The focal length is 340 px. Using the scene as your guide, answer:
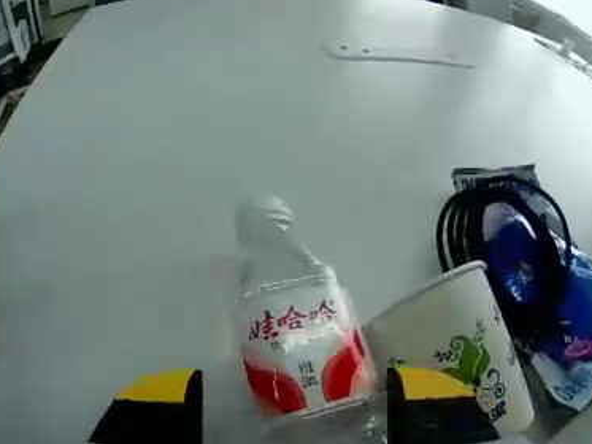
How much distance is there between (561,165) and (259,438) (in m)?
0.445

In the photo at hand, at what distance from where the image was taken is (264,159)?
0.265 metres

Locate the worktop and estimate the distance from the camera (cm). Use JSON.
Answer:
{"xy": [175, 118], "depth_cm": 29.6}

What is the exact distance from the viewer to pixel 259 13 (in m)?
0.560

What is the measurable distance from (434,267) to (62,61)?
1.948ft

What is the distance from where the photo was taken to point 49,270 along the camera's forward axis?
7.01 inches

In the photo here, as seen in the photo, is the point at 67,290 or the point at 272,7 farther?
the point at 272,7

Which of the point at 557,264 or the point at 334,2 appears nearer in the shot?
the point at 557,264

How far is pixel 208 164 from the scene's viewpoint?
25.5cm

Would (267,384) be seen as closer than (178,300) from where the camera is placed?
Yes

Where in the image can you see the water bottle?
[302,363]

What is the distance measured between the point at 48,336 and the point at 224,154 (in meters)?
0.190

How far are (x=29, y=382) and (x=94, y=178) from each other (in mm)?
167

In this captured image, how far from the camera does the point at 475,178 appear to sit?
9.83 inches

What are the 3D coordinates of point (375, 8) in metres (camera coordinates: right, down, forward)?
(0.201, -0.543, 0.709)

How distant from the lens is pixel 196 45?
0.428 metres

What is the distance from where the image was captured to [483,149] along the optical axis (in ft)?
1.037

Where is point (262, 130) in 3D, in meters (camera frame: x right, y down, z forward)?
(-0.030, -0.081, 0.290)

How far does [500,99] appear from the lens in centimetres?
42.6
